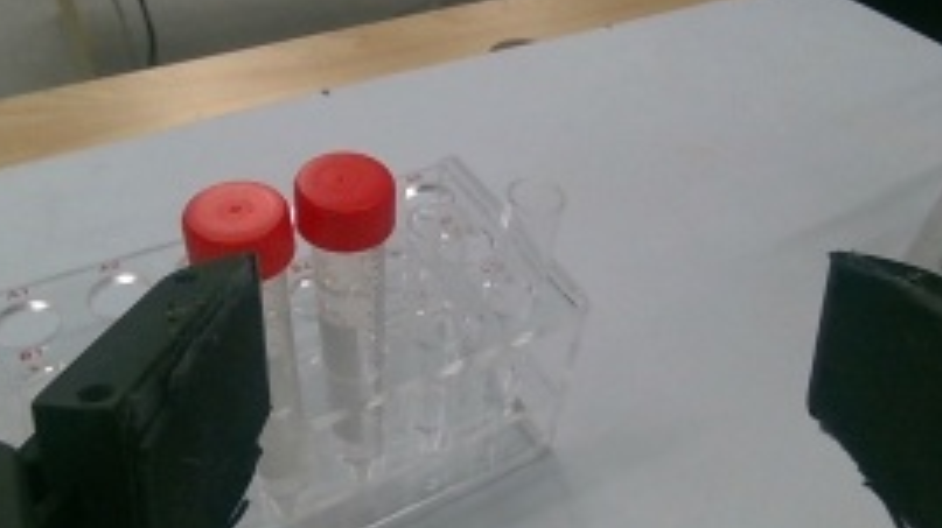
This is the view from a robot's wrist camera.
Question: depth of the red cap located at (344, 183)
Roughly is fine.
Answer: 0.16 metres

Question: Does the width of the red cap located at (344, 183) exceed 0.033 metres?
Answer: no

